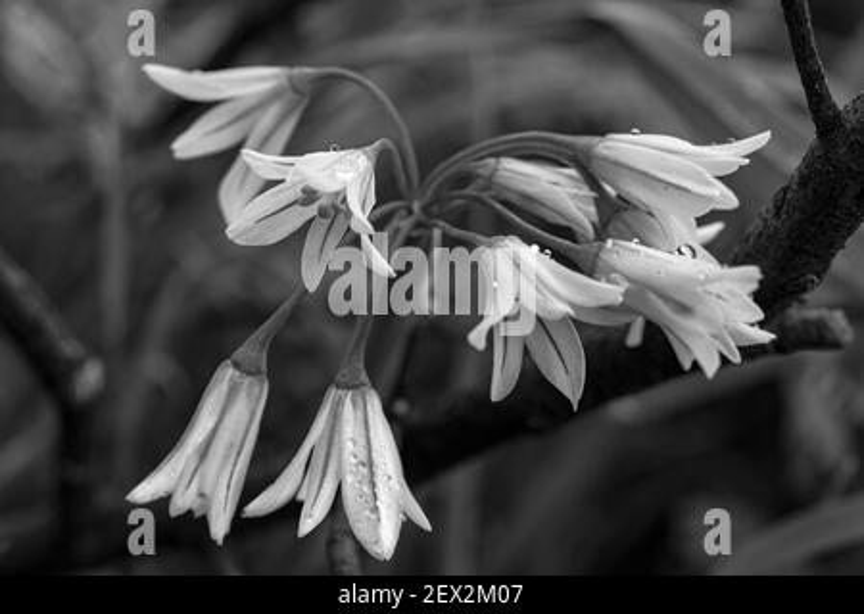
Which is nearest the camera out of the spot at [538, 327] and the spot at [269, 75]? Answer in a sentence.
That's the spot at [538, 327].
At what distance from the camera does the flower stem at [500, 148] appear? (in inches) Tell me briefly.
About 7.8 inches from the camera.
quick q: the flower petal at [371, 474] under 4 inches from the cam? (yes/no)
No
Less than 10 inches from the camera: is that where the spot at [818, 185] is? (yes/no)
Yes
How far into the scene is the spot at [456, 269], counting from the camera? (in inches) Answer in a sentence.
It's 7.7 inches away.
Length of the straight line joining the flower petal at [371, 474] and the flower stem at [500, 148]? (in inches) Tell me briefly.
Roughly 1.4 inches.
